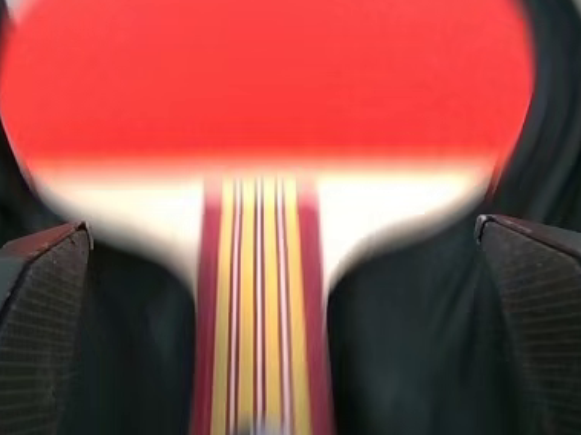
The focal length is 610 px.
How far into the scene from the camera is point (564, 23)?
0.187 meters

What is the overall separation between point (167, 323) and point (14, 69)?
0.090m

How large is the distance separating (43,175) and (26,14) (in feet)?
0.211

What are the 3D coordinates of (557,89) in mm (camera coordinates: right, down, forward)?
(71, -35, 170)

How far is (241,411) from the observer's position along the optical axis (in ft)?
0.364

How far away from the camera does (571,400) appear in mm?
84

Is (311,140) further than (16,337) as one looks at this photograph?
Yes

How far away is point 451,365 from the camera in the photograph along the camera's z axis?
0.126m

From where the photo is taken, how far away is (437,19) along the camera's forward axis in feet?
0.583

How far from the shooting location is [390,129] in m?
0.154

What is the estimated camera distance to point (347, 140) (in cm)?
15.1

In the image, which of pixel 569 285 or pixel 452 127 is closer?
pixel 569 285

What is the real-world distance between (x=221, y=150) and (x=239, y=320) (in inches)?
1.81

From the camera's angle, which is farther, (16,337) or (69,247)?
(69,247)

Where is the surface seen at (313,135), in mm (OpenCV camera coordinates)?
(5, -21, 152)

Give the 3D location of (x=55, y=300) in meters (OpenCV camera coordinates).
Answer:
(-0.033, 0.012, 0.082)

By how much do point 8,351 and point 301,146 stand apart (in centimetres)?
9.7

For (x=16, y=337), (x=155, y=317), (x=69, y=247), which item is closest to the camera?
(x=16, y=337)

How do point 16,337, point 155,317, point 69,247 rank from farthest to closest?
point 155,317
point 69,247
point 16,337

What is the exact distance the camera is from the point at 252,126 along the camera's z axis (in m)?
0.153

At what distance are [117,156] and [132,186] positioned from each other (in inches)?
0.40

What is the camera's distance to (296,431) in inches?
4.29
